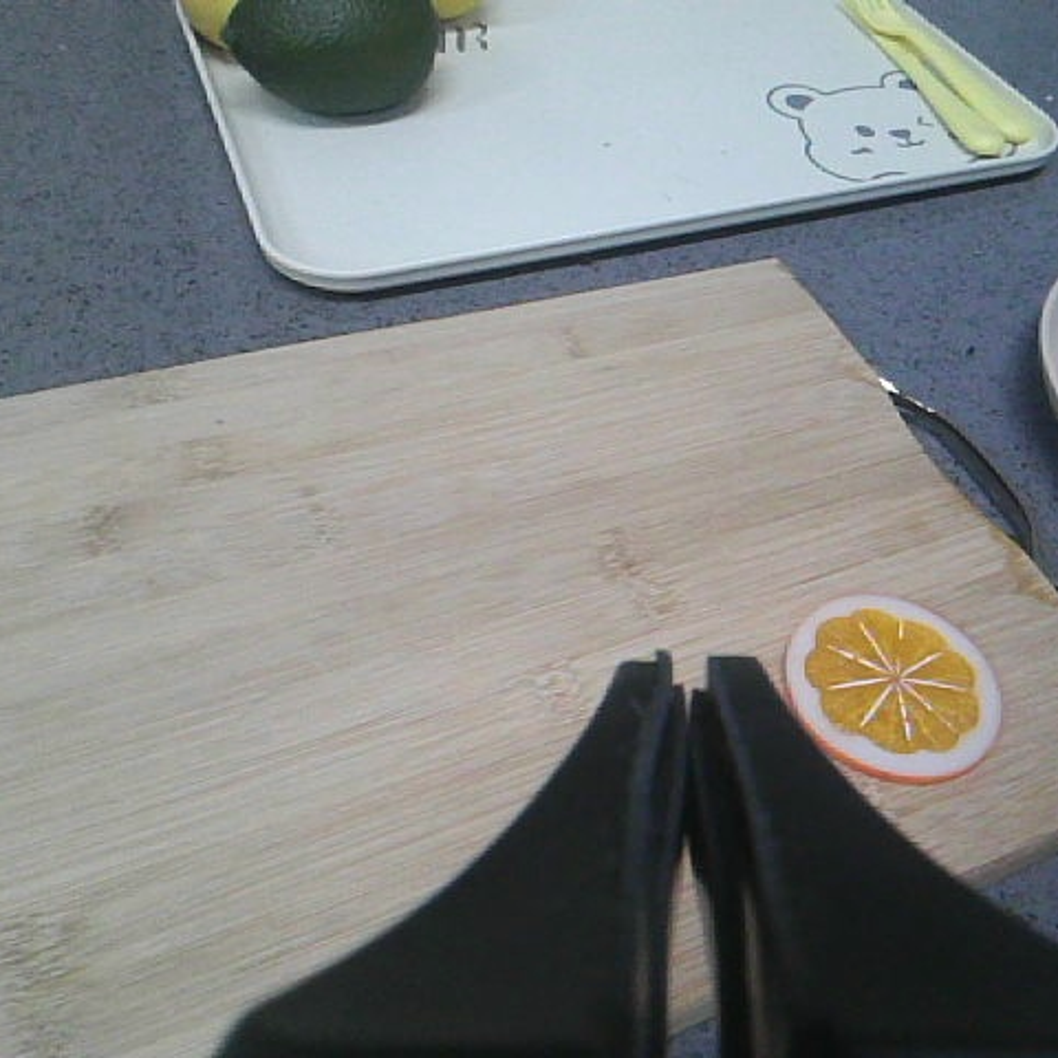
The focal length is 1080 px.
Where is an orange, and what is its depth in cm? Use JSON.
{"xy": [893, 688], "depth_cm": 29.0}
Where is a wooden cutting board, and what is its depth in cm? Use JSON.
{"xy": [316, 594], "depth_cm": 29.7}
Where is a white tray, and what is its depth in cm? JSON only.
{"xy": [576, 126], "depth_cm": 50.4}
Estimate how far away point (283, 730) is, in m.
0.27
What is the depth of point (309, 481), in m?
0.32
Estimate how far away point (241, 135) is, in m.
0.47
